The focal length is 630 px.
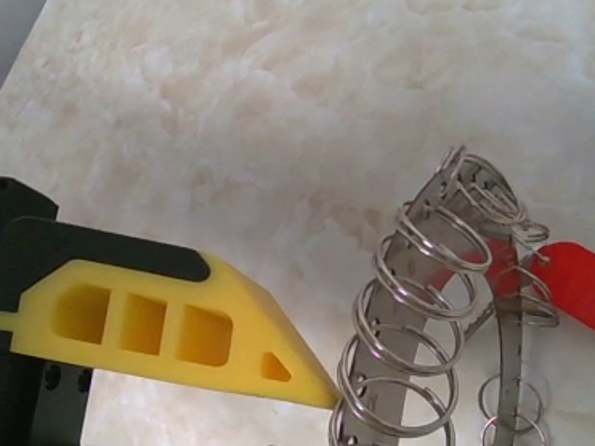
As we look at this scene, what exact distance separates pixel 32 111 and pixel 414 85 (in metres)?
0.397

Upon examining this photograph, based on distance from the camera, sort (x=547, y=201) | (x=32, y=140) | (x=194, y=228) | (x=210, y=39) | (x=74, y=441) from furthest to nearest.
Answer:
1. (x=32, y=140)
2. (x=210, y=39)
3. (x=194, y=228)
4. (x=547, y=201)
5. (x=74, y=441)

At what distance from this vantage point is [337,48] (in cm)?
36.3

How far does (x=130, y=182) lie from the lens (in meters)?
0.439

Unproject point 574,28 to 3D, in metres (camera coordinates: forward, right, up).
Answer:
(0.279, 0.118, 0.082)

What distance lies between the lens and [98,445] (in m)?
0.359

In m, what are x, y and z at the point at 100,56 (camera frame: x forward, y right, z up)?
(0.535, -0.165, 0.138)

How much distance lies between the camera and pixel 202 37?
0.450m

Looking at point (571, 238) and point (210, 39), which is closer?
point (571, 238)

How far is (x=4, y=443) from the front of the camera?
0.140m

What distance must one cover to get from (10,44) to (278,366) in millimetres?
692

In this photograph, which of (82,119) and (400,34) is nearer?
(400,34)

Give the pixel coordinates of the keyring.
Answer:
(404, 411)

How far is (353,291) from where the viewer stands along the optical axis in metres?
0.294

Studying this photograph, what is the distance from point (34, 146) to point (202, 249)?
26.6cm

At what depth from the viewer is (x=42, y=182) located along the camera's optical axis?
518mm

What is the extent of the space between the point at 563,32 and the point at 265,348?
22.8 cm

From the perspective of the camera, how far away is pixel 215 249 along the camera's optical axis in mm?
361
